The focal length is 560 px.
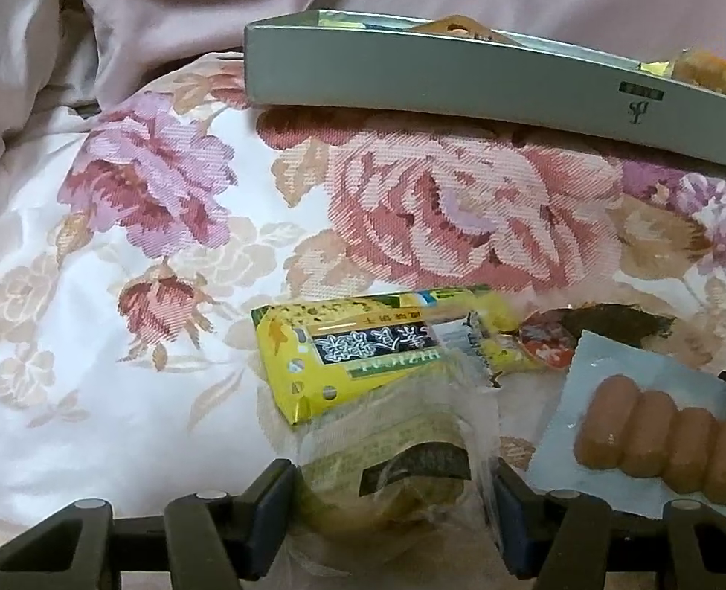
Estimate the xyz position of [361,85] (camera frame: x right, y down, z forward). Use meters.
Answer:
(-0.001, -0.094, 0.236)

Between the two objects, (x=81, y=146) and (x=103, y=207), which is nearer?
(x=103, y=207)

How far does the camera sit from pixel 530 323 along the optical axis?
0.719ft

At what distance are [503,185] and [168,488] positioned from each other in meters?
0.198

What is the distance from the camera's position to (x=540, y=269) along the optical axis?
0.852 ft

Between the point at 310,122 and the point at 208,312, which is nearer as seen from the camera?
the point at 208,312

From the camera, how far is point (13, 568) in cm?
6.6

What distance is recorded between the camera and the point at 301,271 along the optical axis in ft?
0.834

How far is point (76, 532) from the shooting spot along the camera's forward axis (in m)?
0.083

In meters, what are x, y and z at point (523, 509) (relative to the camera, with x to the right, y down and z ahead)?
(0.032, 0.042, 0.101)

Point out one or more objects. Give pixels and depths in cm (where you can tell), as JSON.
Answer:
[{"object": "floral bedspread", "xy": [84, 346], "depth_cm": 21.0}, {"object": "yellow packet", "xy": [382, 353], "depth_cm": 19.6}, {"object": "grey tray", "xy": [531, 108], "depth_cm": 23.6}, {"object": "clear-wrapped cake", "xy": [392, 471]}, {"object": "dark leaf-wrapped snack", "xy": [620, 319], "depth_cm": 23.0}]

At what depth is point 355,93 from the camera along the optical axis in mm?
238

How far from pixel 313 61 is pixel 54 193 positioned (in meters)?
0.171

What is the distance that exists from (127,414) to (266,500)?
9.9 centimetres

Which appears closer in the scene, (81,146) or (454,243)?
(454,243)

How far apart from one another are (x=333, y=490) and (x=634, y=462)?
98 millimetres

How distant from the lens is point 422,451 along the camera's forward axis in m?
0.124

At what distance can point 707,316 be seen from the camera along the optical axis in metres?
0.248
